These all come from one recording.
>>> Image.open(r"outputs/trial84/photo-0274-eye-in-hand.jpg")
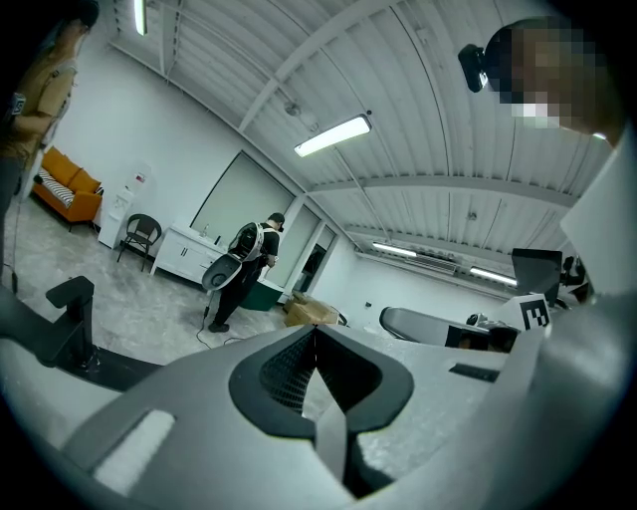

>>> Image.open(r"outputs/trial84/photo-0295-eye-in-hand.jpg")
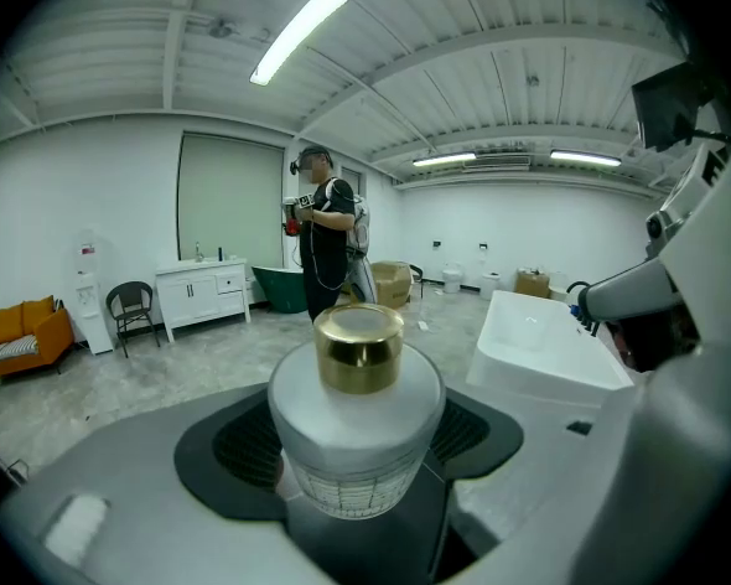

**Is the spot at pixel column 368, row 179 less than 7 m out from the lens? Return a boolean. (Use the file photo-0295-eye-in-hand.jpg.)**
True

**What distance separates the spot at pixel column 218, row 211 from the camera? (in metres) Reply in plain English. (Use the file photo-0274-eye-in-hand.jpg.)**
2.46 m from the camera.

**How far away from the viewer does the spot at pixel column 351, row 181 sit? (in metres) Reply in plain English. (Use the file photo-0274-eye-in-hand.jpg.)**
Approximately 2.54 m.

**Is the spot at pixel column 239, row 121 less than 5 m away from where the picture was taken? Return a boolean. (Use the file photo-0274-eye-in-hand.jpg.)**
True

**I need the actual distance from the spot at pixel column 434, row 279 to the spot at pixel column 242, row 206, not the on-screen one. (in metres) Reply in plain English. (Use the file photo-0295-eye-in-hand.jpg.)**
Close to 4.48 m.

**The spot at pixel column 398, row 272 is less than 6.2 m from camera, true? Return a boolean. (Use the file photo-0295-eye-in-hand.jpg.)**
True

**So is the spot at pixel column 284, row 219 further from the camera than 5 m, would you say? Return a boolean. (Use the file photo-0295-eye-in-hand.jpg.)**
False

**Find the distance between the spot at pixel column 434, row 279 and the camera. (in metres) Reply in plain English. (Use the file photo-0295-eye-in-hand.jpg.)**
That's 4.79 m.

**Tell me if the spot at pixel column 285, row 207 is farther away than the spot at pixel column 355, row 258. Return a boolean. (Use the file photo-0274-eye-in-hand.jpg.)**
False

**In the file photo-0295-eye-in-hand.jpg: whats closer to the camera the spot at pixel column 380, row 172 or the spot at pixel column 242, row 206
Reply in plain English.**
The nearer one is the spot at pixel column 242, row 206.

